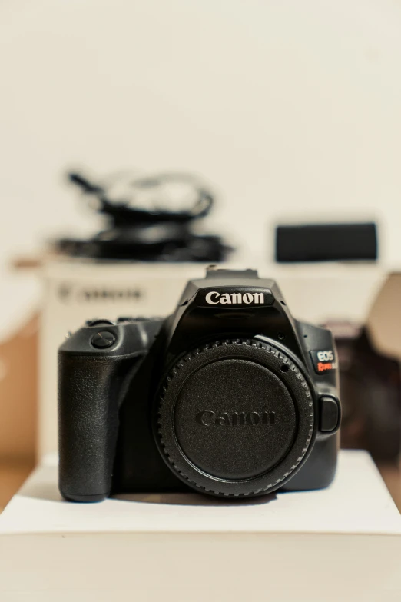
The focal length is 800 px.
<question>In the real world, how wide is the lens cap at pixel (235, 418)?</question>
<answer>Approximately 6.7 centimetres.</answer>
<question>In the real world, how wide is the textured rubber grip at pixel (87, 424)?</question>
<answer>Approximately 2.5 centimetres.</answer>
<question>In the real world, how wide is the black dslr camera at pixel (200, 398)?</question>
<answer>Approximately 11.9 centimetres.</answer>
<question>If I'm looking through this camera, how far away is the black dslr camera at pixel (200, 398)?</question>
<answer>Approximately 34.0 centimetres.</answer>
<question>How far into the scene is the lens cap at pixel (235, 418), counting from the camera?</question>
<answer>Approximately 34.0 centimetres.</answer>
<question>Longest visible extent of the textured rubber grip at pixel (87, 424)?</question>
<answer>Approximately 6.1 centimetres.</answer>
